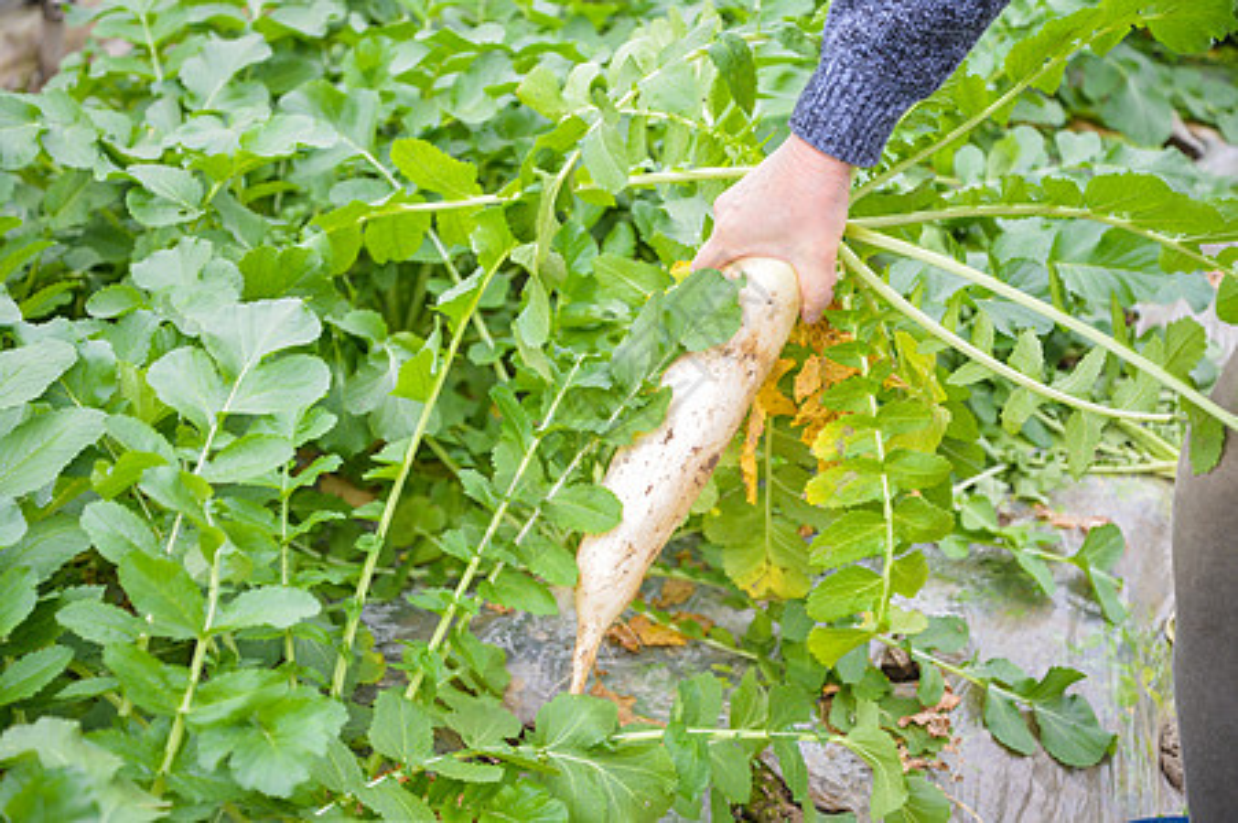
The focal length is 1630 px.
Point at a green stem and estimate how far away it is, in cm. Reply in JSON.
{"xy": [399, 486], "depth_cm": 106.7}
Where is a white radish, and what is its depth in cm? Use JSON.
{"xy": [682, 456], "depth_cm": 106.2}
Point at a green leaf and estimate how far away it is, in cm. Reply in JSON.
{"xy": [275, 742], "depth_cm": 82.9}
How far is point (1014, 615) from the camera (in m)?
1.347
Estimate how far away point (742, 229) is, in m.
1.041
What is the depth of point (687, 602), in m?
1.325
